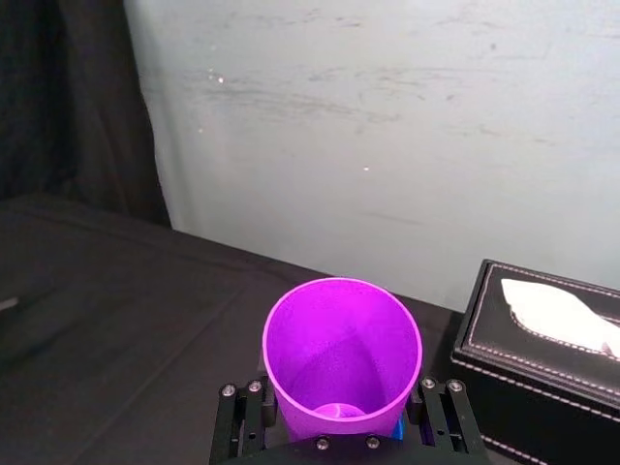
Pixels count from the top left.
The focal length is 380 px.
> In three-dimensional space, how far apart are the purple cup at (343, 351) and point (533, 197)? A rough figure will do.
52 cm.
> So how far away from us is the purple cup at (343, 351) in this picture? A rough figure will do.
19 cm.
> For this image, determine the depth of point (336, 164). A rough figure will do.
72 cm.
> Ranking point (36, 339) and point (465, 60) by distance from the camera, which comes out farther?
Point (465, 60).
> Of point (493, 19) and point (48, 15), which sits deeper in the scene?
Point (48, 15).
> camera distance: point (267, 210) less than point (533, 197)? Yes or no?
No.
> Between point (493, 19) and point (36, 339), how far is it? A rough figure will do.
68 cm.
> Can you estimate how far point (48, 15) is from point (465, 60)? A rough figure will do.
72 cm.
